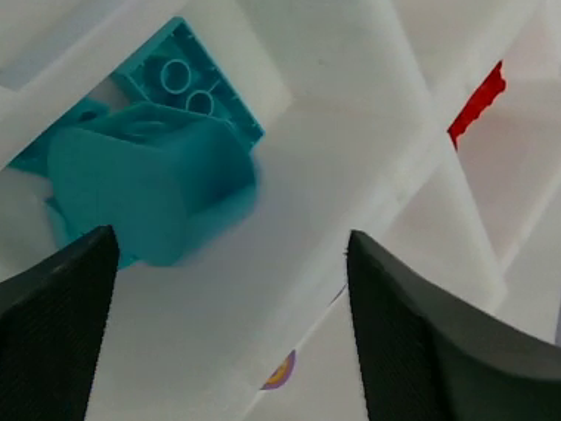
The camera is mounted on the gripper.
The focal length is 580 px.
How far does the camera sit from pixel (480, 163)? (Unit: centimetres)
37.1 cm
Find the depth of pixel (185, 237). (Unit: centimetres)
18.2 cm
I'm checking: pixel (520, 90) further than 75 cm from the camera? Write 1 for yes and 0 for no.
0
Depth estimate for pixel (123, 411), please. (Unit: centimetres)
20.9 cm
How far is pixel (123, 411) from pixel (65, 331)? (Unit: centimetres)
11.0 cm
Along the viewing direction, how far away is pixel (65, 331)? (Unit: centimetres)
11.1 cm
